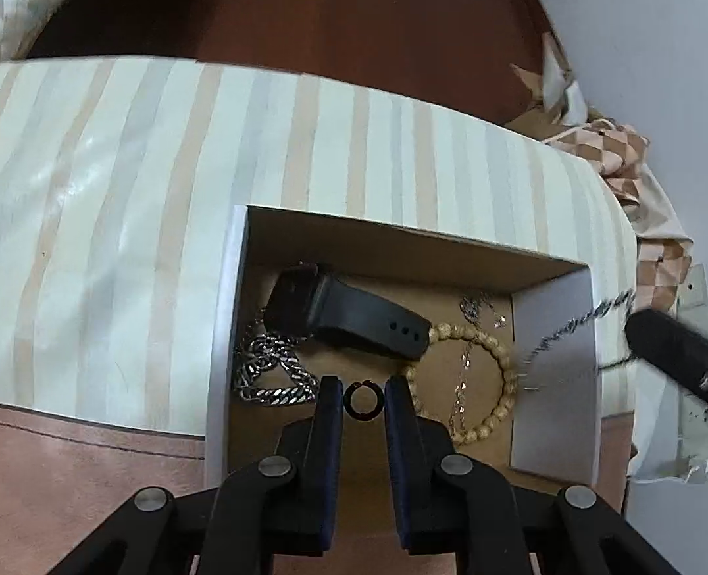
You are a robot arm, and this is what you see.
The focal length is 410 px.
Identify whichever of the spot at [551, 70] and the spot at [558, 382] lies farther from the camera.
spot at [551, 70]

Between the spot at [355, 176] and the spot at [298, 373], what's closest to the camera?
spot at [298, 373]

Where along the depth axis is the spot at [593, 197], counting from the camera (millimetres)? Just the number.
287

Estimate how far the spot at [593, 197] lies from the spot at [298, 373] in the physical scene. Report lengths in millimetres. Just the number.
271

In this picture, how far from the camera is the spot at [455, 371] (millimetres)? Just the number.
224

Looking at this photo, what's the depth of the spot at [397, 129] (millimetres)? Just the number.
249

